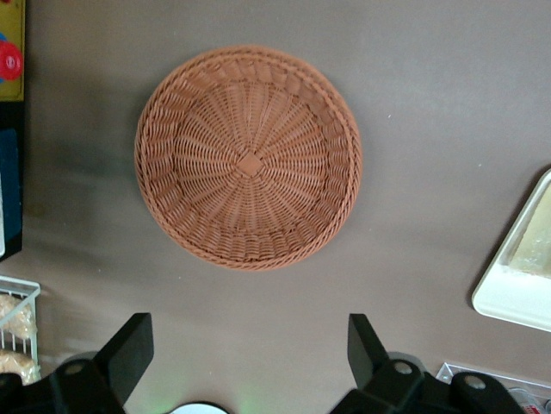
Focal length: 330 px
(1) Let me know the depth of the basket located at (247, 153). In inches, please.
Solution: 18.1
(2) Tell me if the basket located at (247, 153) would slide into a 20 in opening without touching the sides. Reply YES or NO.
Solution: YES
